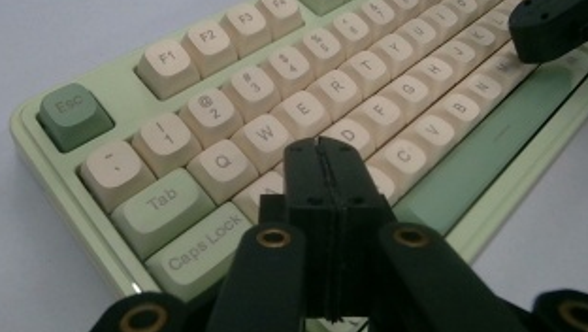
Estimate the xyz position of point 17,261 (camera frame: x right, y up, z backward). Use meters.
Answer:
(-0.096, -0.033, -0.138)

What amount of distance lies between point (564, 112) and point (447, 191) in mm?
81

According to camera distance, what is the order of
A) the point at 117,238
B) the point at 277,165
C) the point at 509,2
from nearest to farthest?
the point at 117,238 → the point at 277,165 → the point at 509,2

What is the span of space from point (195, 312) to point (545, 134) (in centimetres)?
16.8

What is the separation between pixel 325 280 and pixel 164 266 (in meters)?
0.057

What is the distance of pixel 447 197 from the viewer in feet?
0.475

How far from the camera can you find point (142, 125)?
0.436 feet

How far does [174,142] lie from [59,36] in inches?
4.63

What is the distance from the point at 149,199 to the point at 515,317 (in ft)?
0.334

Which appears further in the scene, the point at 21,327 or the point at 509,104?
the point at 509,104

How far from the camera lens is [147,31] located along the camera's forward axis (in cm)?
20.8

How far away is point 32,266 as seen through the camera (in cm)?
13.8

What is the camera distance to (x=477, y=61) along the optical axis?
7.41 inches

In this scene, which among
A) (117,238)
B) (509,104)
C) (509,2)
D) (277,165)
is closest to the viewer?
(117,238)

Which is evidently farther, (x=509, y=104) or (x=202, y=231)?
(x=509, y=104)

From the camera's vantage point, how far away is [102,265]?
11.8 centimetres

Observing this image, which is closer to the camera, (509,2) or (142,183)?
(142,183)

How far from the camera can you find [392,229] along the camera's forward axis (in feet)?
0.233

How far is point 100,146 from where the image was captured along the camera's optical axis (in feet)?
0.441

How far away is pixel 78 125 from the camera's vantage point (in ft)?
0.423

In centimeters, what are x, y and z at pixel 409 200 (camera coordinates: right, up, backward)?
(3.9, -1.2, -14.2)

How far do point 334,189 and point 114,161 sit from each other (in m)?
0.078

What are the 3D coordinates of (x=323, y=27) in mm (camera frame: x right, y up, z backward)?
(12, 60, -174)
